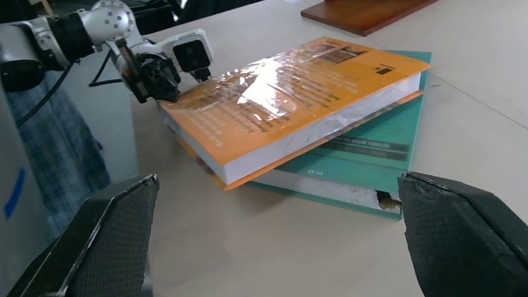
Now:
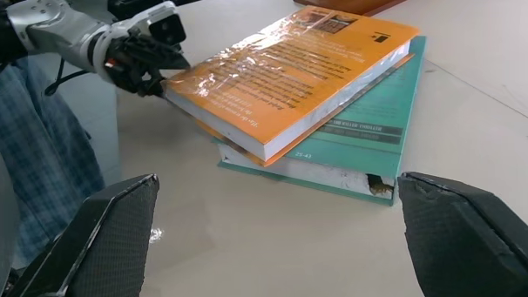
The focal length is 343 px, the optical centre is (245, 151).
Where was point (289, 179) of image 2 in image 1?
[303, 195]
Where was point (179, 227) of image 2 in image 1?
[198, 242]
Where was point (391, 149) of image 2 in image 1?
[399, 166]
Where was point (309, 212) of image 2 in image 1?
[321, 226]
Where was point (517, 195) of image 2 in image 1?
[522, 210]
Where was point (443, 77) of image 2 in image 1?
[449, 91]
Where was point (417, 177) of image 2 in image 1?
on the gripper
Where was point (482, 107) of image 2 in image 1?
[487, 122]
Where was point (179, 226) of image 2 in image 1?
[197, 241]
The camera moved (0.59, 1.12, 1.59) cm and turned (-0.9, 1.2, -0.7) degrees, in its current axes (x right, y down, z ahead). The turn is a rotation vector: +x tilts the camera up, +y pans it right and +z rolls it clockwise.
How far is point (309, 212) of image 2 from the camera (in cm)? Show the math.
Same point in image 1: (321, 226)
Lens distortion: small
With the camera's turn undone = (321, 226) rotated by (0.9, -1.2, 0.7) degrees = (312, 221)
Disparity in y = 221 - 212 = 9 px, too small to triangulate
Estimated depth ~ 27.3 cm
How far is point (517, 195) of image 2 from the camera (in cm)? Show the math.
Same point in image 1: (522, 210)
Lens distortion: too large to triangulate
Estimated depth ~ 24.7 cm
